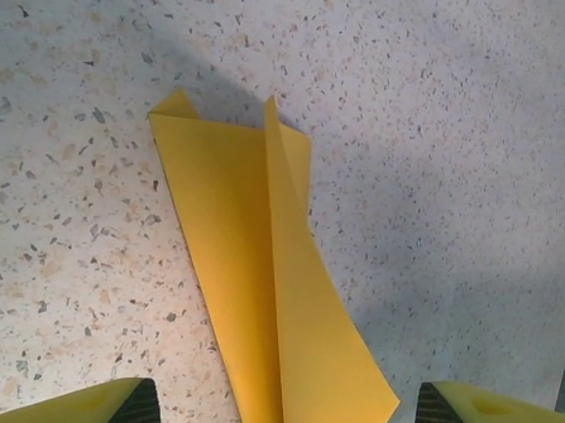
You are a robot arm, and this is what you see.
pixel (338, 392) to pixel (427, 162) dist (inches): 6.8
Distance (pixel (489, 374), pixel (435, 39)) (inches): 10.2
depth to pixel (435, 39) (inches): 11.5
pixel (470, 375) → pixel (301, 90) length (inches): 10.3
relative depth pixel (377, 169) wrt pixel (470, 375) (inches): -4.0
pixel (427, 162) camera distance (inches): 11.7
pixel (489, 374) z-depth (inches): 15.2
